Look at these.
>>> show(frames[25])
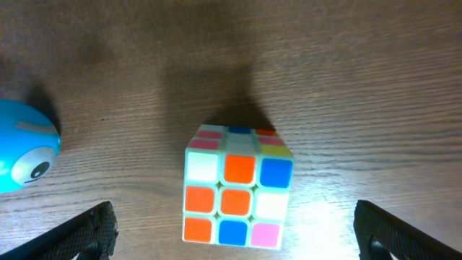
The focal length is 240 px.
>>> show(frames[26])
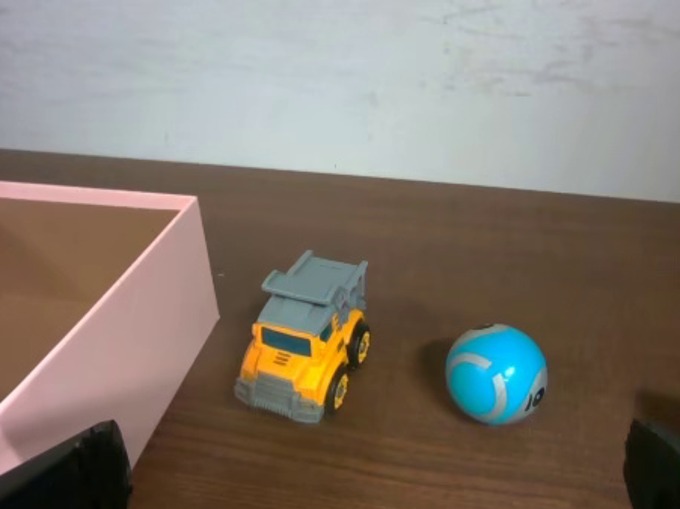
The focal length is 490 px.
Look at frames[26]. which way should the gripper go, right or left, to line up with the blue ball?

right

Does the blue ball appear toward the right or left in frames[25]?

left

